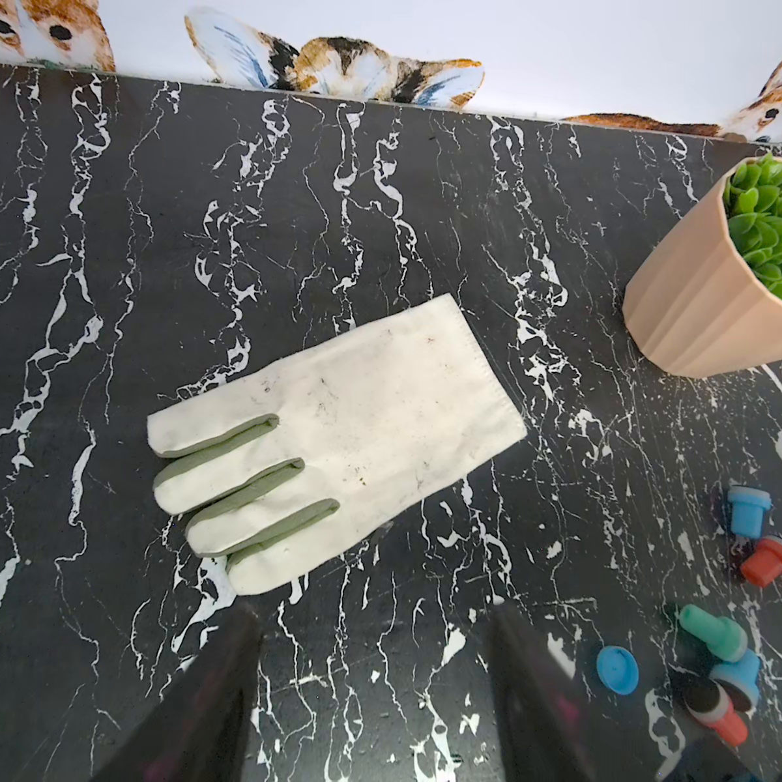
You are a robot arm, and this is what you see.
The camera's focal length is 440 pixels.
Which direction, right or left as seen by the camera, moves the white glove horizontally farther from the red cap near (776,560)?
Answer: Left
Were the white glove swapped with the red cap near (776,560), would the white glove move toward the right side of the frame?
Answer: Yes
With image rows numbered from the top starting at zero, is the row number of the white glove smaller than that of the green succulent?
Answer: No
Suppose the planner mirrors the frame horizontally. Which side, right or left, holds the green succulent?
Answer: Left
